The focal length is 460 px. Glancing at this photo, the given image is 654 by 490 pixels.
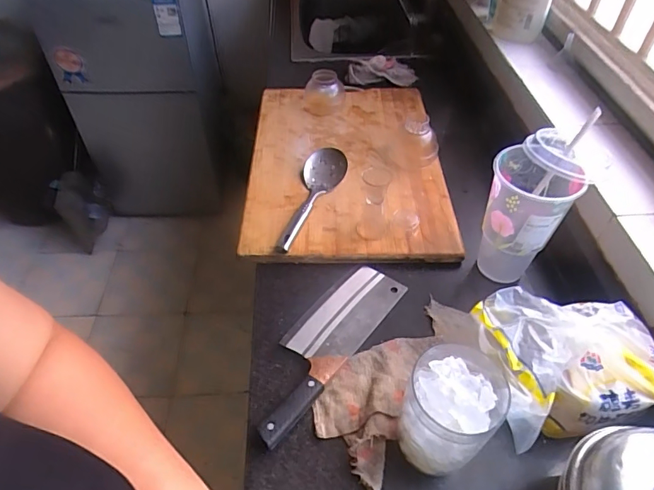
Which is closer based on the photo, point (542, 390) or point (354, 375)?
point (542, 390)

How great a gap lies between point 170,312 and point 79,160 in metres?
0.67

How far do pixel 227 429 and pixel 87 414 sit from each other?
40.23 inches

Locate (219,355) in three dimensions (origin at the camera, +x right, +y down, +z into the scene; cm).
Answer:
(-36.1, 37.2, 153.9)

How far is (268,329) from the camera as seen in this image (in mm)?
609

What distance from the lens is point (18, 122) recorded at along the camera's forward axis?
1.61 meters

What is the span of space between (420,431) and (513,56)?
799mm

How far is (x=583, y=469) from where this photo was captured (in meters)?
0.41

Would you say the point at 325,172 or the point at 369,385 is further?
the point at 325,172

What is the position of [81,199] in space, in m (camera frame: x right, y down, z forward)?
(-0.943, -0.173, 1.758)

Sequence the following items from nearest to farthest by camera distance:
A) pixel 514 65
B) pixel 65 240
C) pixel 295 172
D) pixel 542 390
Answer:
pixel 542 390 < pixel 295 172 < pixel 514 65 < pixel 65 240

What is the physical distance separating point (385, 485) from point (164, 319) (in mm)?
1249

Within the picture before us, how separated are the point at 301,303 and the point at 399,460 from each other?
23.7 centimetres

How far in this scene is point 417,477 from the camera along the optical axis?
488 mm

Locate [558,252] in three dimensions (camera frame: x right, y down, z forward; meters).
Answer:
(0.341, 0.011, 0.674)

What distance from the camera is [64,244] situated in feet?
5.80

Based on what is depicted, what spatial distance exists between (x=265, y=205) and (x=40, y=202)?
1.46 meters

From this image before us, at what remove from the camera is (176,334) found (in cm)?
155.8

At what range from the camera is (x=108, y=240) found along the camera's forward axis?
5.787 ft

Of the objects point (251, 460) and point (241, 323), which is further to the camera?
point (241, 323)

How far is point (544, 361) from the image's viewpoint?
17.34 inches

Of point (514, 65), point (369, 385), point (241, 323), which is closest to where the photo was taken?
point (369, 385)

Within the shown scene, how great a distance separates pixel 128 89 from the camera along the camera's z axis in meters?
1.45
